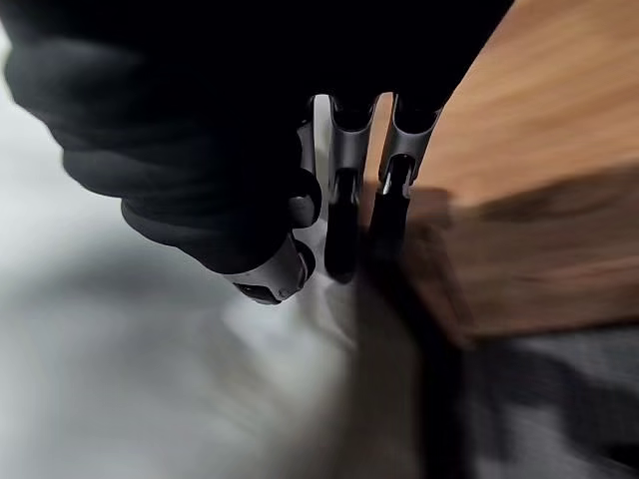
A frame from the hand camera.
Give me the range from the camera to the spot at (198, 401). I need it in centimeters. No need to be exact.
The camera is 15 centimeters from the spot at (198, 401).
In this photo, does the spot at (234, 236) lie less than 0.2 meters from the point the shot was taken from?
yes
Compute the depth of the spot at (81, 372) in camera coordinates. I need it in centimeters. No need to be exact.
That's 12 centimeters.
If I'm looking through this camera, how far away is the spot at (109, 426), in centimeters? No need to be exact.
That's 12 centimeters.
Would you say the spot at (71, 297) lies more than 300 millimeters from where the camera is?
no
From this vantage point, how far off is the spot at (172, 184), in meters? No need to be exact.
The spot at (172, 184) sits about 0.05 meters away.
